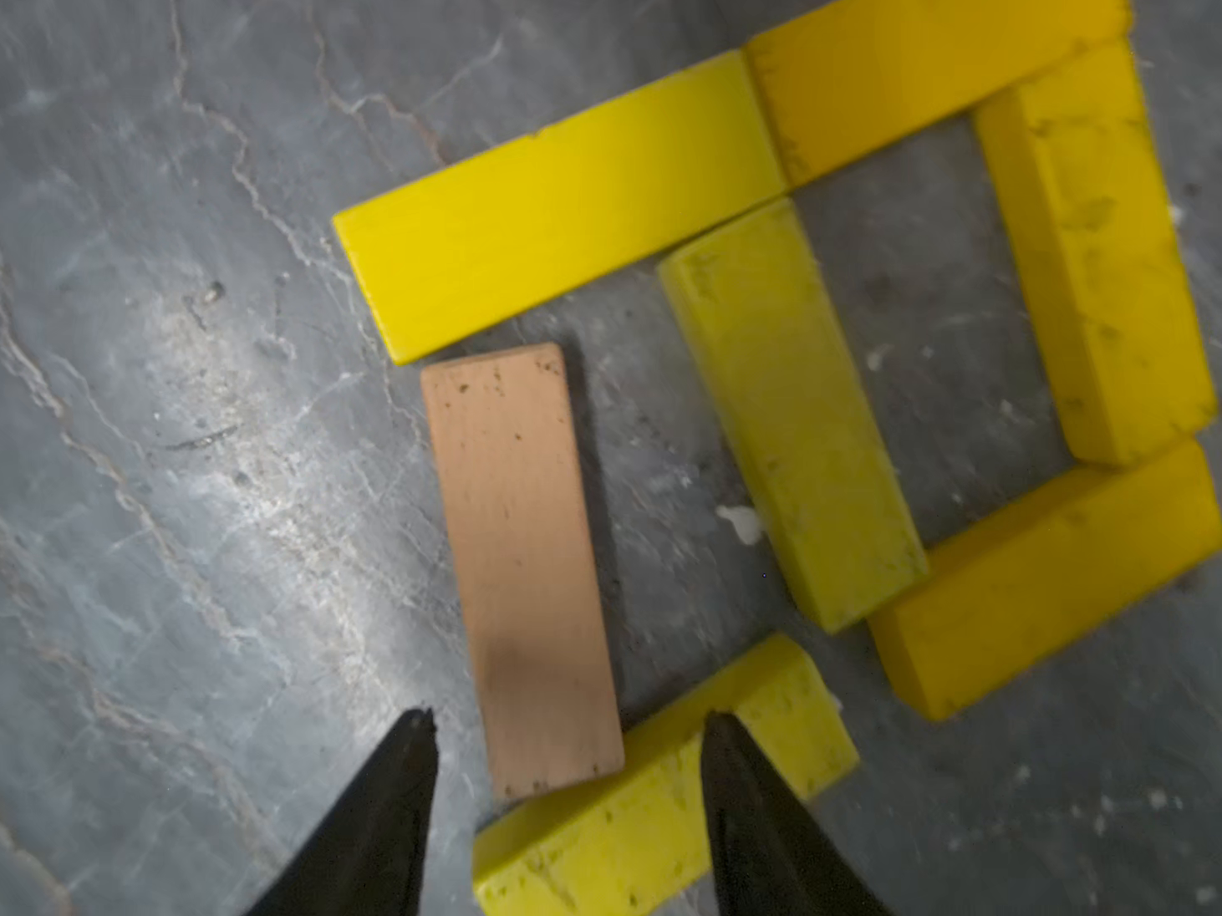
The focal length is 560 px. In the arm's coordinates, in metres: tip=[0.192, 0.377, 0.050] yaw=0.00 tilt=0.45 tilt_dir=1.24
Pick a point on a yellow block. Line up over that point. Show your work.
Yellow block: pixel (743, 286)
Where the gripper would land: (563, 669)
Error right in the image ≈ 0.036 m
Error up in the image ≈ 0.075 m
Image right, in the arm's axes = (cos(yaw), sin(yaw)) = (cos(0.00), sin(0.00)) = (1.000, 0.000)
Image up, in the arm's axes = (-sin(yaw), cos(yaw)) = (0.000, 1.000)
Move = error right · image right + error up · image up = 0.036 · (1.000, 0.000) + 0.075 · (0.000, 1.000) = (0.036, 0.075) m
Target = tip + move = (0.192, 0.377) + (0.036, 0.075) = (0.228, 0.452) m
Length of the move = √(0.036² + 0.075²) = 0.083 m
Lined up already (within 0.02 m)? 0.083 ≥ 0.02, so no
